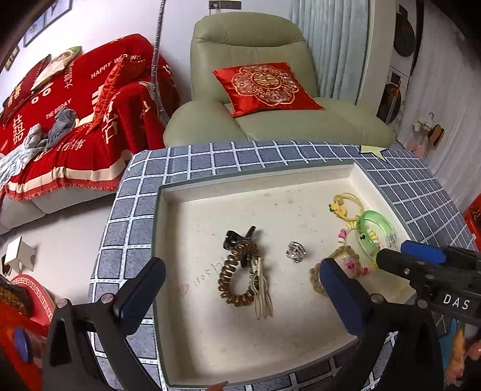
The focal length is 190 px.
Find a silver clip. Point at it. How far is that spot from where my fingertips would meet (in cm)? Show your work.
Where the fingertips would meet: pixel (242, 254), depth ≈ 13.1 cm
Silver clip: pixel (296, 252), depth ≈ 17.1 cm
Forward = object depth - fingertip depth = 17.1 - 13.1 = 4.0 cm
Right of the fingertips ≈ 5.3 cm
Down from the fingertips ≈ 1.0 cm
Straight-line distance = sqrt(forward^2 + right^2 + down^2) = sqrt(4.0^2 + 5.3^2 + 1.0^2) = 6.7 cm
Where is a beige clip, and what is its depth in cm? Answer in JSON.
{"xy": [263, 298], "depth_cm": 15.2}
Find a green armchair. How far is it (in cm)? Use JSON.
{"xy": [285, 123], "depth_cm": 60.8}
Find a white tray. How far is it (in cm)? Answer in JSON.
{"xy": [192, 346], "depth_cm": 12.3}
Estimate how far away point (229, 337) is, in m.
0.131
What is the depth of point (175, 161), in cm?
29.5
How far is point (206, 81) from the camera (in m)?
0.808
